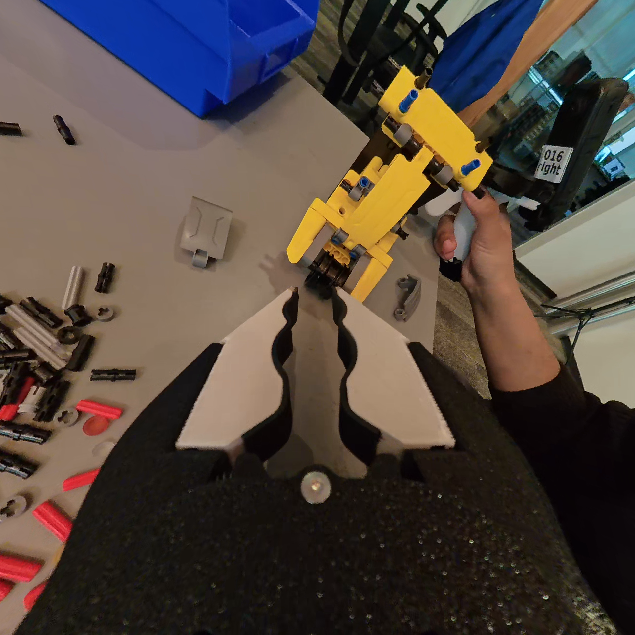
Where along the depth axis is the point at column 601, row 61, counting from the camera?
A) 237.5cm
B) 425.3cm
B

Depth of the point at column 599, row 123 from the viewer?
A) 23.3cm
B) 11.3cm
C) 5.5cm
A

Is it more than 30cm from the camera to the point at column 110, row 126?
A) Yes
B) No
B

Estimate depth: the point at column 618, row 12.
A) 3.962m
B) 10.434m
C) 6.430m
A

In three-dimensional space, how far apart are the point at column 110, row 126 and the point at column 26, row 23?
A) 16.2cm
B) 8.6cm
B

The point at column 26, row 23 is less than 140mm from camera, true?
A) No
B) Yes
A

